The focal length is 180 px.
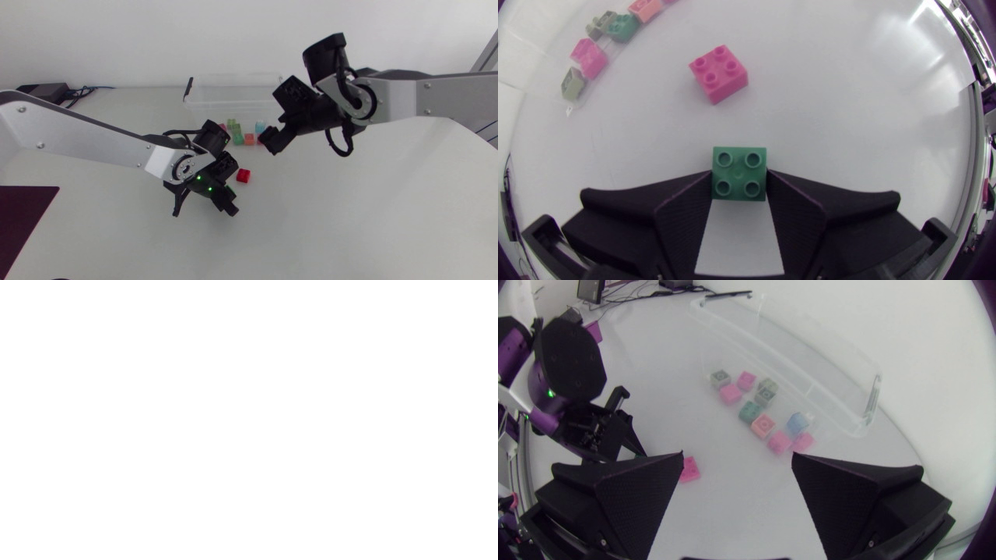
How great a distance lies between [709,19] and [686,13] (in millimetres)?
33

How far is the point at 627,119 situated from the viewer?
0.131 m

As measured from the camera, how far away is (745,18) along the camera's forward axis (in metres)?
0.145

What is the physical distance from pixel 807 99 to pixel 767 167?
0.059 meters

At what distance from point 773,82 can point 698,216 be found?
0.106m

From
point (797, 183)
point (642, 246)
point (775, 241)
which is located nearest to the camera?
point (642, 246)

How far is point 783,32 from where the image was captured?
0.139 m

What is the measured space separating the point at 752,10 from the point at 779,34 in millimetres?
43

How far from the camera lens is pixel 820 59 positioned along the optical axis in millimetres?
132

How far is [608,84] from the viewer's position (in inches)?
5.53

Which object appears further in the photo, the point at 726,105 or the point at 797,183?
the point at 726,105

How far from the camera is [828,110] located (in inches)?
4.87

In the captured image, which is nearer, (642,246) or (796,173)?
(642,246)

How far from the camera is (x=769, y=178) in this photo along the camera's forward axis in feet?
0.317

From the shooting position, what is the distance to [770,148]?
0.121 meters

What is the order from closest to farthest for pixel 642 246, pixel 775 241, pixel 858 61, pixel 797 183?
1. pixel 642 246
2. pixel 797 183
3. pixel 775 241
4. pixel 858 61

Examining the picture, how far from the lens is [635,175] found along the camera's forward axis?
12.2cm

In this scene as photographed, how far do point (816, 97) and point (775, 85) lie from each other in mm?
33

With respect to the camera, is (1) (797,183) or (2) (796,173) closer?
(1) (797,183)

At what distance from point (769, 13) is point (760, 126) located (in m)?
0.120

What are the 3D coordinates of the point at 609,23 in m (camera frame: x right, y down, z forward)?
(-0.167, -0.139, 0.130)

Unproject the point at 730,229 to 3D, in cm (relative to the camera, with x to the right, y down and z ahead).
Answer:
(-1.1, 6.2, 11.2)

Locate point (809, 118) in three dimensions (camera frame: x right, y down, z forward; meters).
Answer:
(0.045, -0.015, 0.123)
